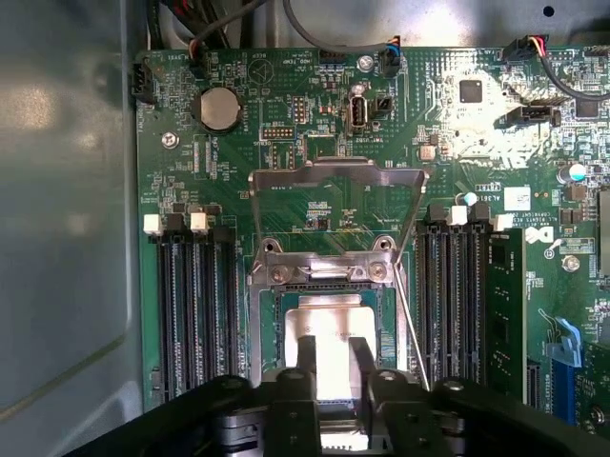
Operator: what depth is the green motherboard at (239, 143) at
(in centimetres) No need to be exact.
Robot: I'd say 18 centimetres.
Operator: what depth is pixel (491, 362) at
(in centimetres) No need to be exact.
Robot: I'd say 18 centimetres.
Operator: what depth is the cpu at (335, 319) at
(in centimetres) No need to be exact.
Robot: I'd say 17 centimetres.
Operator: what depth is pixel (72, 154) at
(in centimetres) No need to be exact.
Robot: I'd say 13 centimetres.
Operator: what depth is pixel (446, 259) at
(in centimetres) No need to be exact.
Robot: I'd say 18 centimetres.
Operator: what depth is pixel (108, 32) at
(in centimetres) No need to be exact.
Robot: I'd say 16 centimetres.
